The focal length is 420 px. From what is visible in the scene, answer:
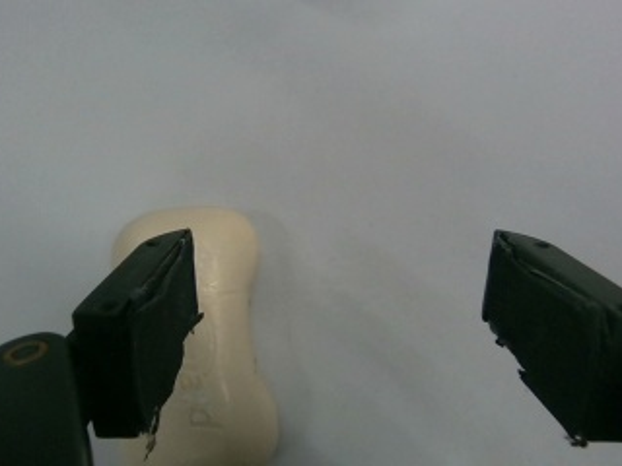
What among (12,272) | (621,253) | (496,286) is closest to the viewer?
(496,286)

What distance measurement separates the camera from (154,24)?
0.189m

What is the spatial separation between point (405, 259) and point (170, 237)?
11.1cm

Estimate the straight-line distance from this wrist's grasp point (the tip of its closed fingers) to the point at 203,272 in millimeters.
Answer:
49

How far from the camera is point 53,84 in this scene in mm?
179

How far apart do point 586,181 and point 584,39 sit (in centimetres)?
7.5

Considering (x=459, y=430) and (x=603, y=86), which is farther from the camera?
(x=603, y=86)

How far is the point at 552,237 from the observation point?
186mm

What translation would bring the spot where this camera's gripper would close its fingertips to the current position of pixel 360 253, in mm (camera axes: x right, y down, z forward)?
(13, 2, 64)

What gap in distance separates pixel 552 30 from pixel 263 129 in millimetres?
153

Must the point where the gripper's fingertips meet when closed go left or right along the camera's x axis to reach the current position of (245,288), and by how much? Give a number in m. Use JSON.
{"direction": "left", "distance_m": 0.029}

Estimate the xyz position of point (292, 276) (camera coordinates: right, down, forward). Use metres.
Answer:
(-0.008, 0.018, 0.172)

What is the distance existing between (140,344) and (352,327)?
0.370ft

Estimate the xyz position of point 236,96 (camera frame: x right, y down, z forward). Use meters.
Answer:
(-0.033, -0.060, 0.186)

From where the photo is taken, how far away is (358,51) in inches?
7.73

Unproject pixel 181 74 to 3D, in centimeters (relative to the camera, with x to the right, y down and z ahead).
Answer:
(-5.7, -7.0, 18.5)

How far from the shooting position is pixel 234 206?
6.90 inches

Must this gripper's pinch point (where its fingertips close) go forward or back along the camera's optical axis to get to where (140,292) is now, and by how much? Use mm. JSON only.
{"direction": "back", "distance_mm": 42}

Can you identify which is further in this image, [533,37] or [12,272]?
[533,37]

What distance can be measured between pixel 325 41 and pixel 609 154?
0.466 ft

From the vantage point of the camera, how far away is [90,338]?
64mm

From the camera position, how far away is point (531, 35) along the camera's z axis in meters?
0.207

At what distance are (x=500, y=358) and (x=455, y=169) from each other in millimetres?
82

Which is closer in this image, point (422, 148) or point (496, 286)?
point (496, 286)

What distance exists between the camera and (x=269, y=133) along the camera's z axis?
18.4cm

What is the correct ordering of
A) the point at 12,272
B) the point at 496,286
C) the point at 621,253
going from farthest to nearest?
the point at 621,253, the point at 12,272, the point at 496,286

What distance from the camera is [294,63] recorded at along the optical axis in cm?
19.2
